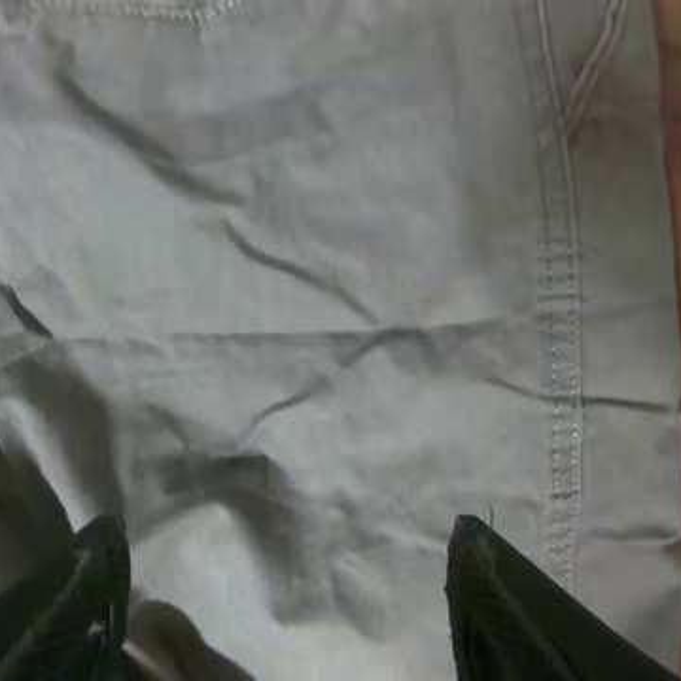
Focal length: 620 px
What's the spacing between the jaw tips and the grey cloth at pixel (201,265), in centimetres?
The gap from the gripper tips to the grey cloth at pixel (201,265) is around 17.4cm.
